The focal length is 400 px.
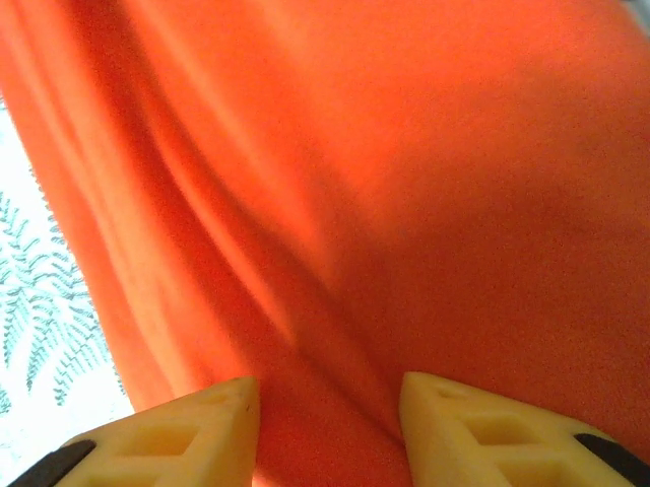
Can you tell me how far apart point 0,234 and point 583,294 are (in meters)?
0.214

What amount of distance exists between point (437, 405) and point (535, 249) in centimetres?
3.9

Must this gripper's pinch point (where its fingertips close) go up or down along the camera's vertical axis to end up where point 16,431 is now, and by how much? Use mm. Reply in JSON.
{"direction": "down", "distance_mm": 53}

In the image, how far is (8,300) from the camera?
174 millimetres

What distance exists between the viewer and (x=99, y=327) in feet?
0.483

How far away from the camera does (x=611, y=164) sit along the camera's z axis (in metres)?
0.076

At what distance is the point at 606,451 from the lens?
0.193 feet

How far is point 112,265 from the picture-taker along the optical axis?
0.137 meters

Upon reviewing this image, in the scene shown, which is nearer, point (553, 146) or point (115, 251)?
point (553, 146)

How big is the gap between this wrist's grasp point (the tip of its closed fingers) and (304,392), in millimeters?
15

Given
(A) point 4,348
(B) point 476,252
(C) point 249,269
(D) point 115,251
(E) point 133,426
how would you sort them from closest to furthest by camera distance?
(E) point 133,426 < (B) point 476,252 < (C) point 249,269 < (D) point 115,251 < (A) point 4,348

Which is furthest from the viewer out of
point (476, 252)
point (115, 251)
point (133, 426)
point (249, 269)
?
point (115, 251)

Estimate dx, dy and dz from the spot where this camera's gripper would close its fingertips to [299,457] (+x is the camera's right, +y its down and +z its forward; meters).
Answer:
(-0.009, 0.021, 0.012)

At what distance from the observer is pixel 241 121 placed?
107 mm

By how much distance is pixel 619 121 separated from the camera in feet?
0.245

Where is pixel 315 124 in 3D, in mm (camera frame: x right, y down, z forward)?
(-3, -30, 100)

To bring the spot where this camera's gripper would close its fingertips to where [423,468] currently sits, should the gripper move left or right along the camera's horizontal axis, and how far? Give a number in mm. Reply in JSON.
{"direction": "right", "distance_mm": 18}

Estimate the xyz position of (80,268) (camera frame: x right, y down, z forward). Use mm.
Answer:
(-90, 9, 144)

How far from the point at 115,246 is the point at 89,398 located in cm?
6.9

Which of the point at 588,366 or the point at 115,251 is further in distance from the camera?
the point at 115,251

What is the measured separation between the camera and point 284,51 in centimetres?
10.0

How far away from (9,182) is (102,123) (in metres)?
0.071

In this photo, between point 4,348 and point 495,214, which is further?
point 4,348

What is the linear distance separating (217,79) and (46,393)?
15.6 cm

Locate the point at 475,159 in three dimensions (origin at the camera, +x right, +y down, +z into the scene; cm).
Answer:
(3.2, -1.8, 8.6)

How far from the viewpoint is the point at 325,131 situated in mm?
99

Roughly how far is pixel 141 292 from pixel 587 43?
0.133m
